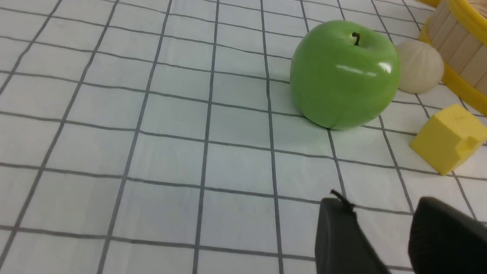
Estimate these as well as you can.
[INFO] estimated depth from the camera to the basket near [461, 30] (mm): 363
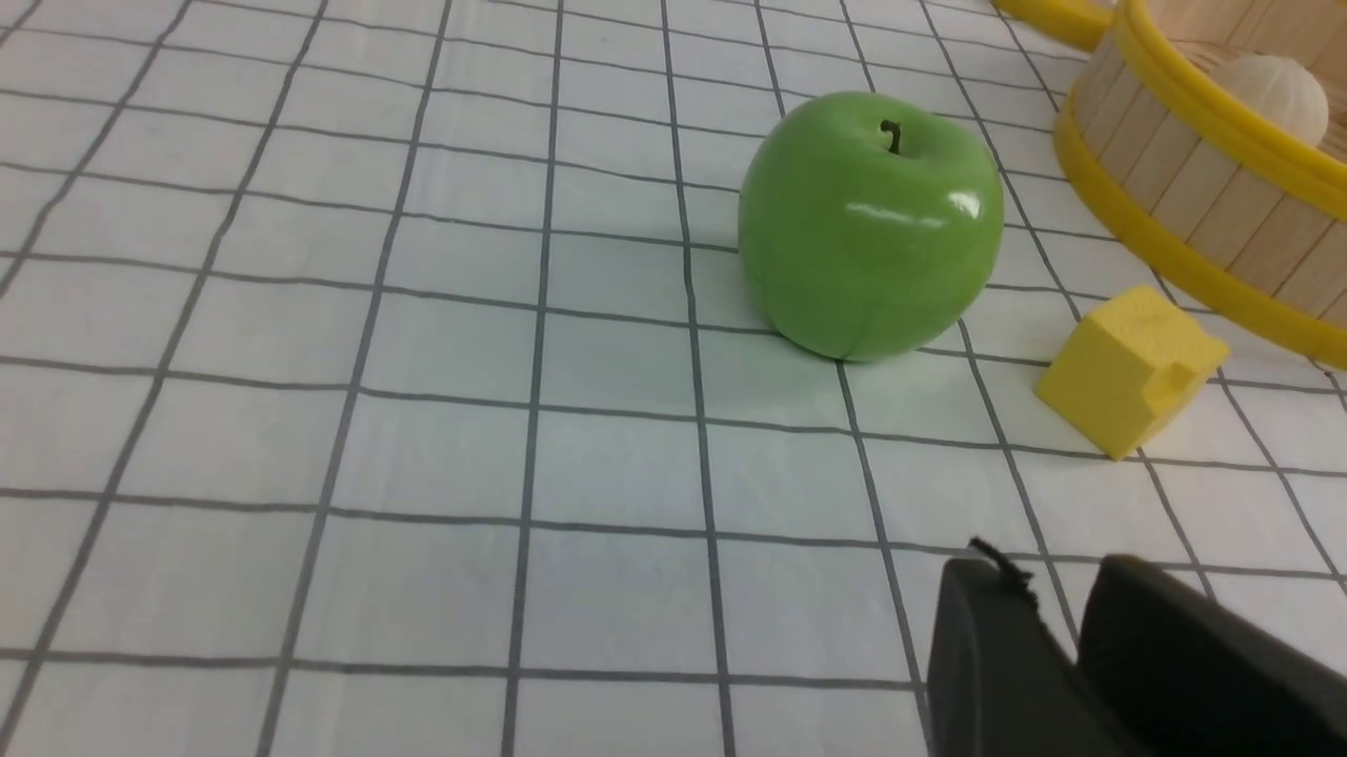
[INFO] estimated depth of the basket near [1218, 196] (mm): 352
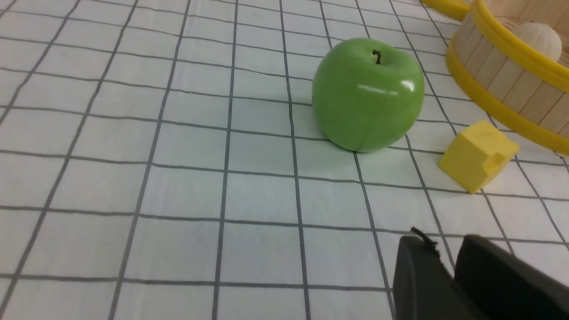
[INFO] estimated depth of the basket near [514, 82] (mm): 352
